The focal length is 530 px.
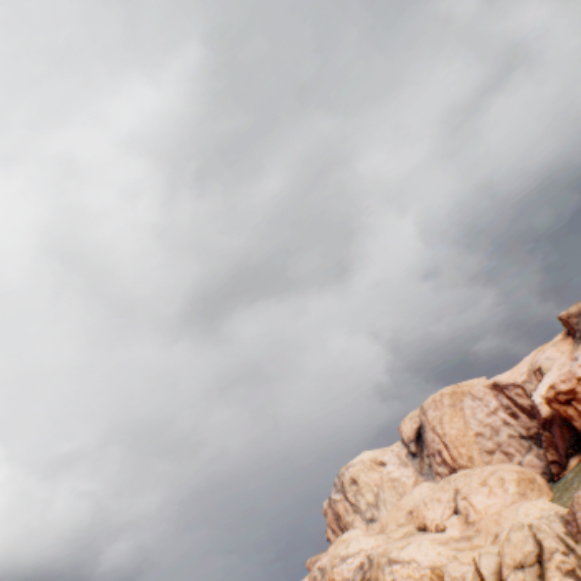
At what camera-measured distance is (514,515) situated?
73807mm

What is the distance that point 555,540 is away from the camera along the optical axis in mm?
30321

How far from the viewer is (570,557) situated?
2908cm

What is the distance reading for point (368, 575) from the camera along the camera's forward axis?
7697 centimetres

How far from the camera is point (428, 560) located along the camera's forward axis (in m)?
71.8

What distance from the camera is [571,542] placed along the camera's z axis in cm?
3033

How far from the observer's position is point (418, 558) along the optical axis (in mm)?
72394

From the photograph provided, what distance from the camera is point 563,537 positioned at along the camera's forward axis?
30.8 metres
